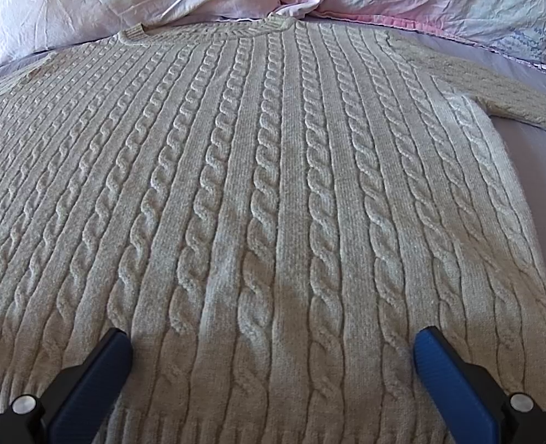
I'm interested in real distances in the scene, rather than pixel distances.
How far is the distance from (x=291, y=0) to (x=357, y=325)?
1.508 ft

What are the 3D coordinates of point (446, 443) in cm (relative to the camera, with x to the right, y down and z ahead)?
(6.8, 8.5, 9.8)

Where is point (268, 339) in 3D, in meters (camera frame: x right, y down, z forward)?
(-0.002, 0.047, 0.130)

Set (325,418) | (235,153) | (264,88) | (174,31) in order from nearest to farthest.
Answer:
(325,418) < (235,153) < (264,88) < (174,31)

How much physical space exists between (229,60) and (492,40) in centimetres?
41.5

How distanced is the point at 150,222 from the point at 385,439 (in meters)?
0.15

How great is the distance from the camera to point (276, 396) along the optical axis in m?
0.12

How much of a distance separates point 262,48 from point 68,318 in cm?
31.5

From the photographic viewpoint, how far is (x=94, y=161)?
206 millimetres

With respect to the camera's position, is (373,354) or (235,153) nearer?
(373,354)

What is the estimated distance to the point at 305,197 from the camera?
7.15 inches

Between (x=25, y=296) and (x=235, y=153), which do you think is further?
(x=235, y=153)

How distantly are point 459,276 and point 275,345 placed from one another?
0.09 metres

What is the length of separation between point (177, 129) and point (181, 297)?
5.18 inches

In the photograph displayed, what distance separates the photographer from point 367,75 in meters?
0.29

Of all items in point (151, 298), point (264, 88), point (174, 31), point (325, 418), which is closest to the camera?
point (325, 418)

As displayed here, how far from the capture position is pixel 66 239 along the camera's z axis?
0.16 m

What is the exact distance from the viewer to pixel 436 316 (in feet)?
0.44

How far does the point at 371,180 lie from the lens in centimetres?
19.1

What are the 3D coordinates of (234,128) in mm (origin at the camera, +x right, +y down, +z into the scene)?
(-26, -64, 225)

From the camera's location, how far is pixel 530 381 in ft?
0.35

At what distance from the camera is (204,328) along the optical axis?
0.439 ft

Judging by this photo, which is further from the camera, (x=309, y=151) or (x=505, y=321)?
(x=309, y=151)
